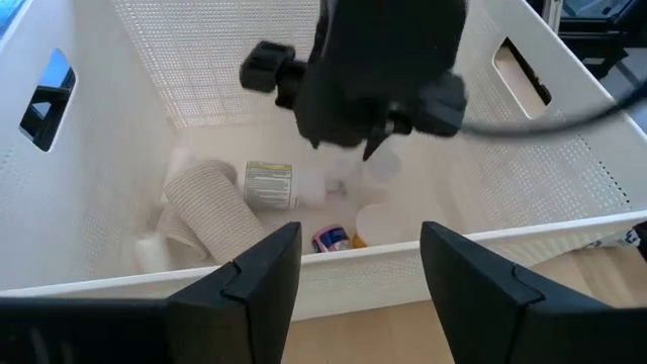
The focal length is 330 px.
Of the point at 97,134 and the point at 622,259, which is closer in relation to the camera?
the point at 97,134

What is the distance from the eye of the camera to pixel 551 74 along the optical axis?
24.2 centimetres

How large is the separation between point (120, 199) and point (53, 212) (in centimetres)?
8.1

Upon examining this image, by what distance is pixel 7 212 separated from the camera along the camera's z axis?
0.622 ft

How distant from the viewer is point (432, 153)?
16.92 inches

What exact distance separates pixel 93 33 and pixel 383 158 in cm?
33.6

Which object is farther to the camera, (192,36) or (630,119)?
(192,36)

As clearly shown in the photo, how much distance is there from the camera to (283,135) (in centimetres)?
43.8

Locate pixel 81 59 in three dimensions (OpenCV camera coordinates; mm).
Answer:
(-199, -103, 263)

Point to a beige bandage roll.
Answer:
(207,211)

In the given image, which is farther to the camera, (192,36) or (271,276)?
(192,36)

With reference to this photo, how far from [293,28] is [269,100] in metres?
0.100

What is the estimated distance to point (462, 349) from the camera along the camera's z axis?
0.079 m

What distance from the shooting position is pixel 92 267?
25.5cm

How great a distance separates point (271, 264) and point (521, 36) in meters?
0.295

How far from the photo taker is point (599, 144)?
0.695 ft

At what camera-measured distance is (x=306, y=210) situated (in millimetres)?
389

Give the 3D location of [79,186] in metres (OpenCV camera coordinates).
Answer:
(-0.192, 0.001, 0.252)
